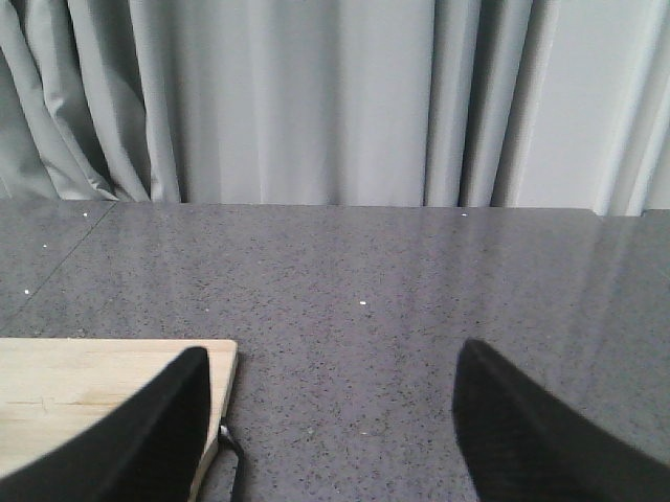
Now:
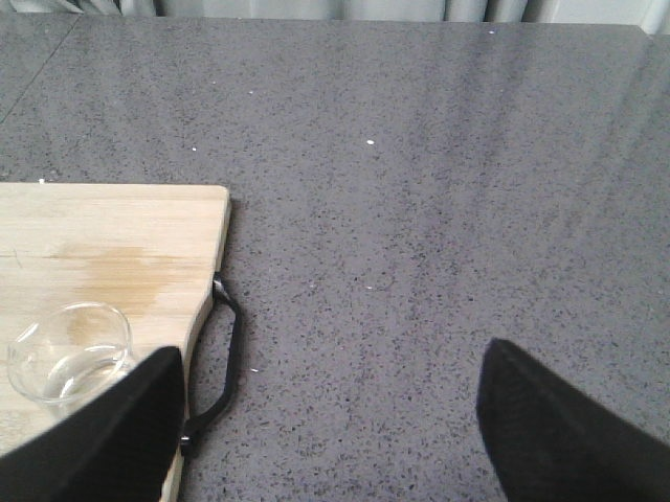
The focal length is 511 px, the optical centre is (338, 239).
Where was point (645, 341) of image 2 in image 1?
hidden
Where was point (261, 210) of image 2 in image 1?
[264, 362]
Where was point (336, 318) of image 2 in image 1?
[333, 462]
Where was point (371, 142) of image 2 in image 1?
[363, 303]
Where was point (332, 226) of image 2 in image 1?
[329, 376]
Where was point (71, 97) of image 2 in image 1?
[102, 268]
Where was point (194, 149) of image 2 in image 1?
[207, 309]
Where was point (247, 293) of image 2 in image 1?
[250, 439]
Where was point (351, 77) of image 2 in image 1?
[345, 250]
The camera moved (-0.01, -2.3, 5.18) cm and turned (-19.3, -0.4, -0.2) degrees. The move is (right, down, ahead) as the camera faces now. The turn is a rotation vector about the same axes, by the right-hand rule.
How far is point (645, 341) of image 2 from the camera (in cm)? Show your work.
Same point in image 1: hidden, so can't triangulate
Depth ≈ 31.8 cm
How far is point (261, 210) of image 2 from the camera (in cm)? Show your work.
Same point in image 1: (264, 362)
Lens distortion: small
With the camera's turn undone = (264, 362) rotated by (19.3, 0.4, 0.2) degrees = (269, 187)
Disparity in y = 187 - 210 = -23 px
Pixels from centre = 187 - 239 = -52 px
Depth = (focal length · move down - pixels from centre · move ahead) / disparity = (511 · (-2.3) - (-52) · 5.18) / (-23) = (-1175.3 - (-269.36)) / (-23) = -905.94 / (-23) = 39.4 cm
